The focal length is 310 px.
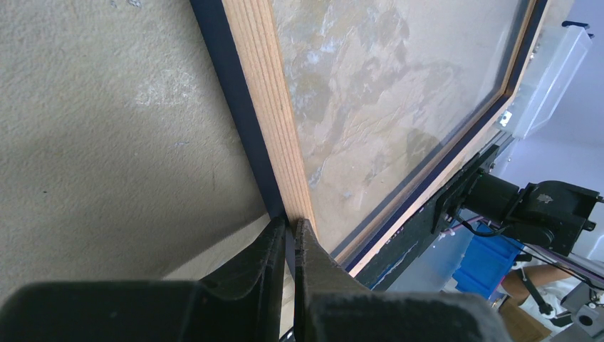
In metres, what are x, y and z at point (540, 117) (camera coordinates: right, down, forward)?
(0.332, -0.079, 0.430)

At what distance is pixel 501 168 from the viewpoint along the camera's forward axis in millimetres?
672

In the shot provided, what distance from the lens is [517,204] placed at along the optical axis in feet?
1.356

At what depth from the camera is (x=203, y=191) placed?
0.395 feet

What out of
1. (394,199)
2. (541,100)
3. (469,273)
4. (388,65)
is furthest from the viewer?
(469,273)

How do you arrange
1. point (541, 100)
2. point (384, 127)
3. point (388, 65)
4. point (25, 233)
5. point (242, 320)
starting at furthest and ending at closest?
1. point (541, 100)
2. point (384, 127)
3. point (388, 65)
4. point (25, 233)
5. point (242, 320)

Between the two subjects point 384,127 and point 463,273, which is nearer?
point 384,127

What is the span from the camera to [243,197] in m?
0.138

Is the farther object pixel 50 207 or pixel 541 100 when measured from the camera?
pixel 541 100

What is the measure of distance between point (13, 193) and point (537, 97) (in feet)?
1.579

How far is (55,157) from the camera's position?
0.264 feet

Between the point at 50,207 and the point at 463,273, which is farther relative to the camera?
the point at 463,273

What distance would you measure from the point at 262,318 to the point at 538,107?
1.488 ft

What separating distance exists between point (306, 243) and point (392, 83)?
123mm

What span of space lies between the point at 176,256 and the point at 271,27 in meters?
0.096

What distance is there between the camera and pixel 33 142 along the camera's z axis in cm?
7.6

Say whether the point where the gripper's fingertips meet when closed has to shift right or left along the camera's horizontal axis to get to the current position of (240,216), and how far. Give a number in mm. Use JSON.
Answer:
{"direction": "left", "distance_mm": 23}

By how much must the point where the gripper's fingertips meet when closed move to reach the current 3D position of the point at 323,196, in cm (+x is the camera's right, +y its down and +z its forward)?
(1.8, -1.1, 3.9)

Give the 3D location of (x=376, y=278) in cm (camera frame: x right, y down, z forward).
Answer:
(8.1, 12.2, 35.5)

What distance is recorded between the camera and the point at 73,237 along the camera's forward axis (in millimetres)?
93

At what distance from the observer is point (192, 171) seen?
0.113m

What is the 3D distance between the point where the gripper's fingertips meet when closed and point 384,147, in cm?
10.1

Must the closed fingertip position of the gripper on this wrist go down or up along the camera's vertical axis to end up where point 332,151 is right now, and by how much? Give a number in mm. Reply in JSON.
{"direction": "up", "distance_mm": 37}

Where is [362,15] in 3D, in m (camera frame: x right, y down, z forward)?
(0.025, -0.073, 0.140)

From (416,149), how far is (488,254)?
72.3cm

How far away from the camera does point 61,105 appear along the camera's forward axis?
0.251ft

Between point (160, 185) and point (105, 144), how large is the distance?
24 mm
